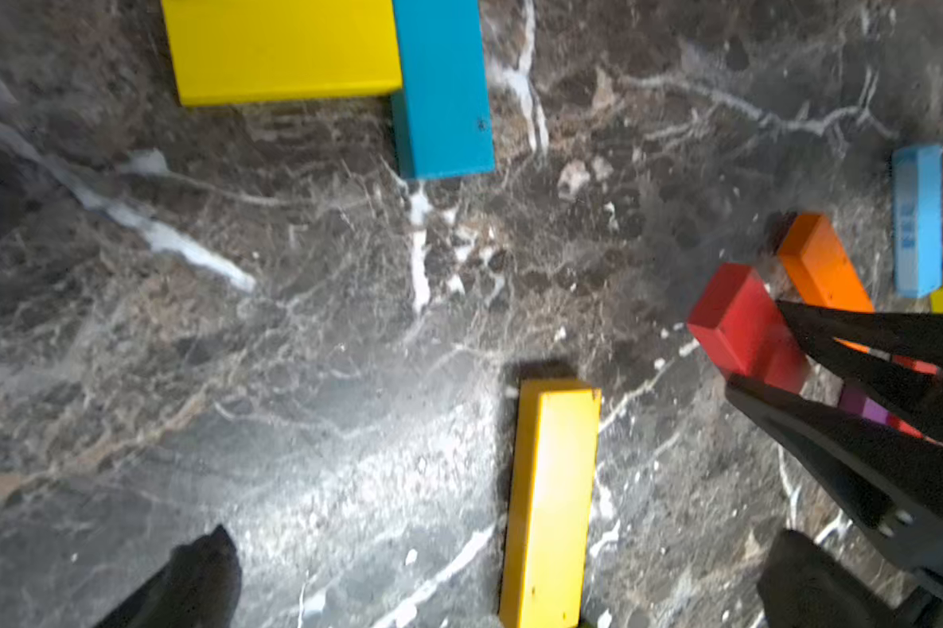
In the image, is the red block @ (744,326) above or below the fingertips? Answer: above
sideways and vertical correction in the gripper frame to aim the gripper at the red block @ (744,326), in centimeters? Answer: 9.5 centimeters right; 2.5 centimeters down
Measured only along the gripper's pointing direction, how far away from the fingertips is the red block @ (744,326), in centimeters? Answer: 10.4 centimeters
